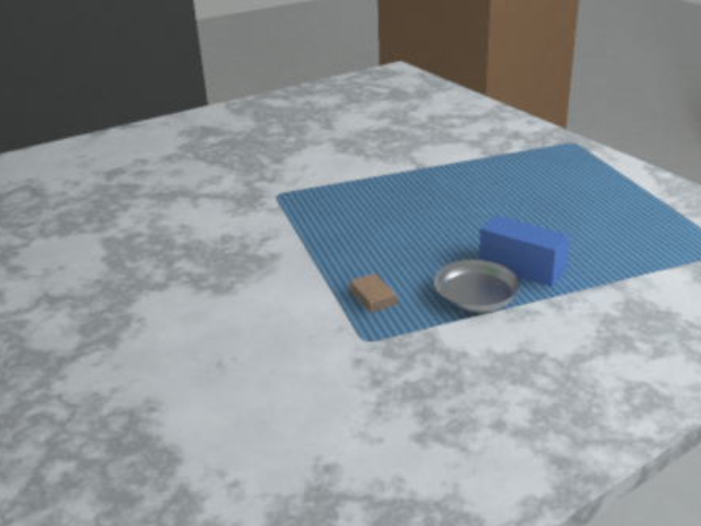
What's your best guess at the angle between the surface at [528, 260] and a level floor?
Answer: About 90°
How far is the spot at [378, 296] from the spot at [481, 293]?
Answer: About 12 cm
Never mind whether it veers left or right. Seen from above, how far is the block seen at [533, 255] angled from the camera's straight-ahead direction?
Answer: About 53°
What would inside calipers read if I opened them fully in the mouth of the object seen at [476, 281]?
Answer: About 9 cm
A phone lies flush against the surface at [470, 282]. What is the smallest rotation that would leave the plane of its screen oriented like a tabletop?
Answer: About 0°
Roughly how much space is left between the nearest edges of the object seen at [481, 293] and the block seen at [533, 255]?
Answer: About 1 cm
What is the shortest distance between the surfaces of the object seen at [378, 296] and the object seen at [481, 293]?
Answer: About 4 cm
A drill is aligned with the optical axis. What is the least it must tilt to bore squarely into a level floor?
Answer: About 59°
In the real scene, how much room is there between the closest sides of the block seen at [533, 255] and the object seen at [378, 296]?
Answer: About 13 cm
